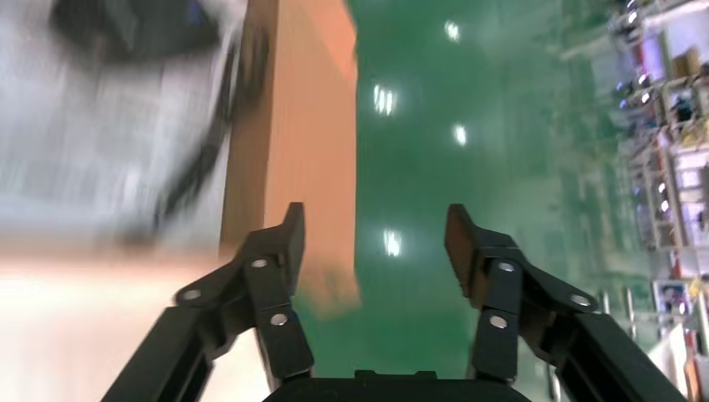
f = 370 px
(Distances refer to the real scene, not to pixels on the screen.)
Q1. How far is the spot at (90, 26) to the spot at (30, 42)?
A1. Approximately 3.2 cm.

Q2. Taking depth into account, what's the distance between the spot at (275, 62) and the spot at (40, 294)?
A2. My estimate is 19.3 cm.

Q3. Is the spot at (30, 42) out past 11 cm from the camera? Answer yes or no.
A3. yes

Q4. The spot at (135, 326) vs the spot at (275, 62): is the first one farther from the camera? Answer yes or no.
A4. no

